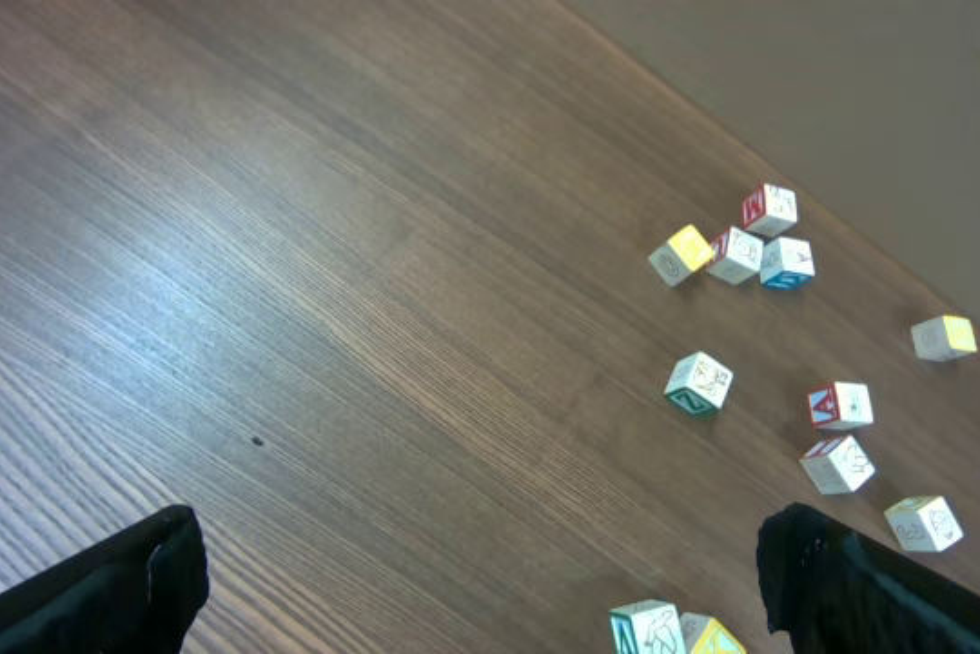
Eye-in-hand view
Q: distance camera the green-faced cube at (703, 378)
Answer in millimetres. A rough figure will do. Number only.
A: 405
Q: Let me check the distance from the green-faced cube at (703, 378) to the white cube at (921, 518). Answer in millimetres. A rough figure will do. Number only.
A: 191
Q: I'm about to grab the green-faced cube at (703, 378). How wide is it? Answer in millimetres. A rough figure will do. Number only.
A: 38
